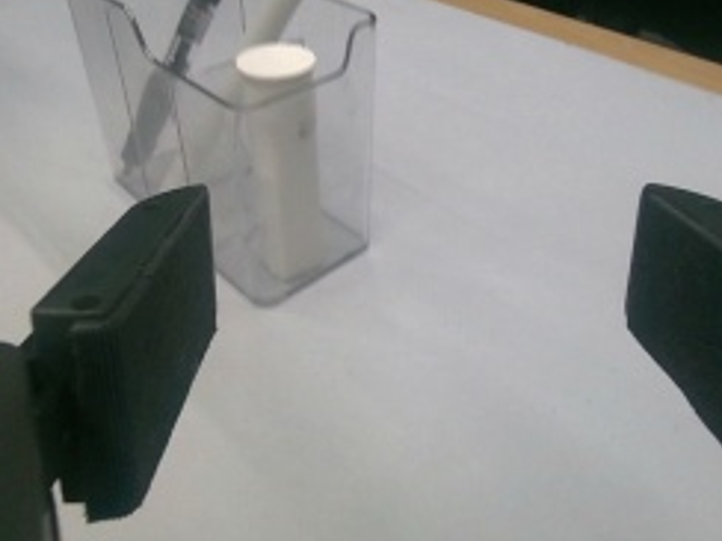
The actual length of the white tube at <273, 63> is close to 8.6 cm.
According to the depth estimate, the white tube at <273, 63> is 21.2 cm from the camera.
